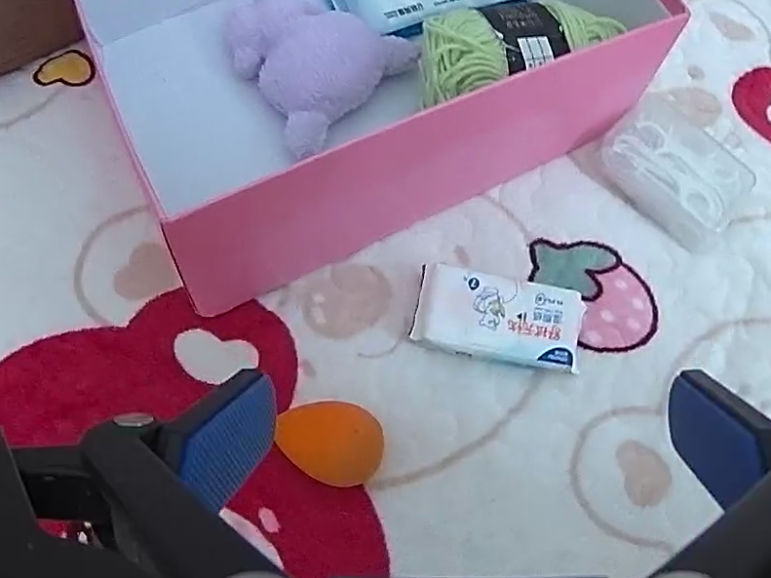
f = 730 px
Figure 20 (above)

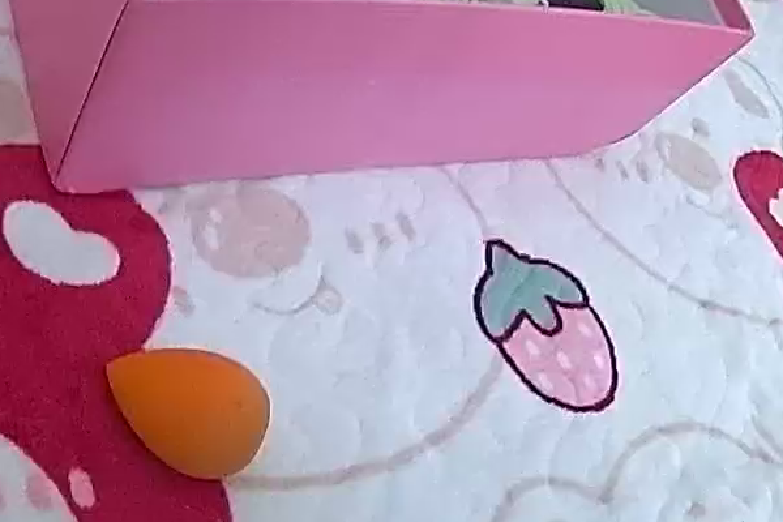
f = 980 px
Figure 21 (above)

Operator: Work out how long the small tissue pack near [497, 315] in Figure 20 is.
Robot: Around 3.4 inches
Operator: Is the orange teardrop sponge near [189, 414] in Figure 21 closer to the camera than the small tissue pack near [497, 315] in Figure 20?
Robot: Yes
